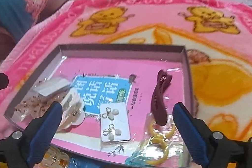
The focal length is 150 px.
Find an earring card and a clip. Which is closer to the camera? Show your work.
Earring card: pixel (115, 121), depth ≈ 20.7 cm
Clip: pixel (55, 161), depth ≈ 15.7 cm
Comparison: 15.7 < 20.7
Closer to the camera: clip
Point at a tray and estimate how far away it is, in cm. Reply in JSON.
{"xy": [119, 48], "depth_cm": 32.4}
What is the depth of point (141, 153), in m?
0.162
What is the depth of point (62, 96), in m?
0.242
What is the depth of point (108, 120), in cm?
20.8
